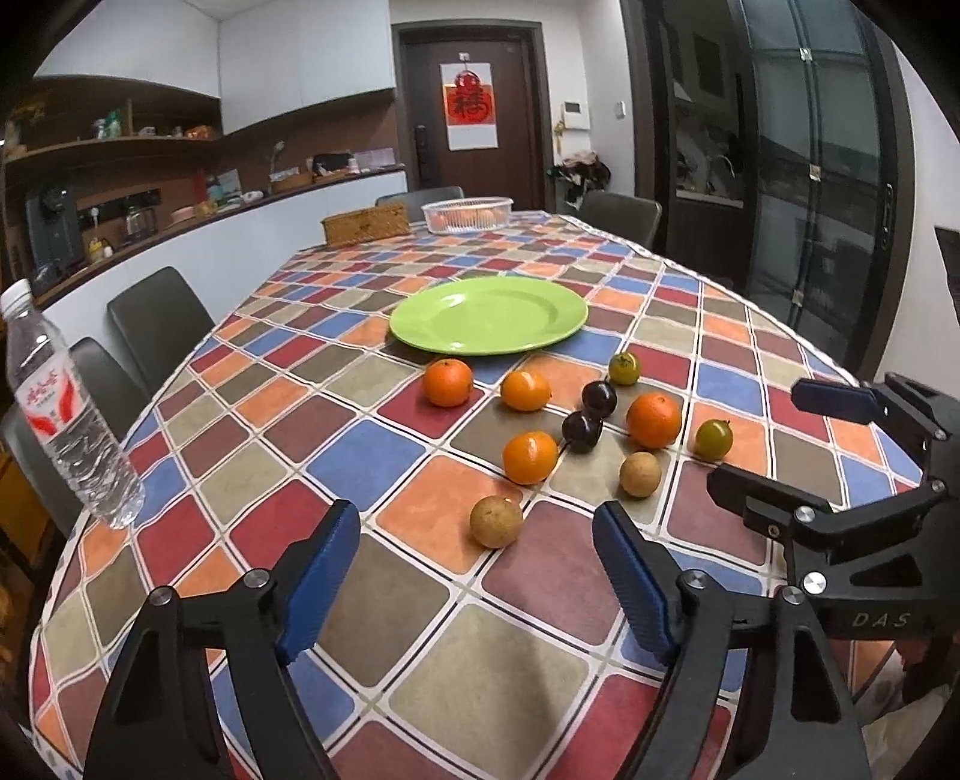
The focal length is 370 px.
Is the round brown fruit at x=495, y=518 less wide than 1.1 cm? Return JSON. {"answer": false}
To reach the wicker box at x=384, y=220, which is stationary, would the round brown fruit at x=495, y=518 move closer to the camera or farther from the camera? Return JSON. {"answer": "farther"}
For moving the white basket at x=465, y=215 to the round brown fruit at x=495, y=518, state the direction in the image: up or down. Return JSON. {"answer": "down"}
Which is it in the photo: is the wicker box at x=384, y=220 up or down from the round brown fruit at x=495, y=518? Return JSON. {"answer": "up"}
